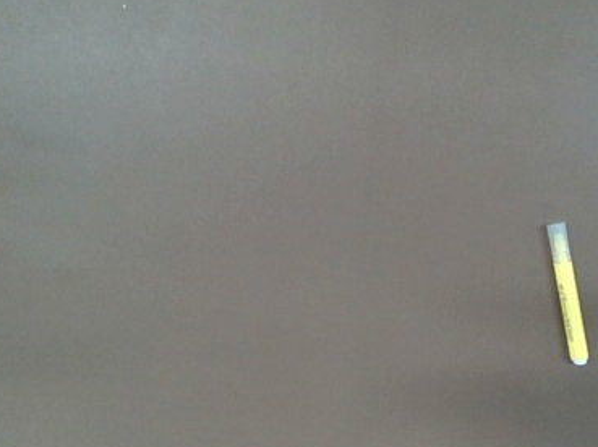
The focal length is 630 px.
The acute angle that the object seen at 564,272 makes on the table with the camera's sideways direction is 75 degrees.
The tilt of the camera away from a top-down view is 10 degrees.
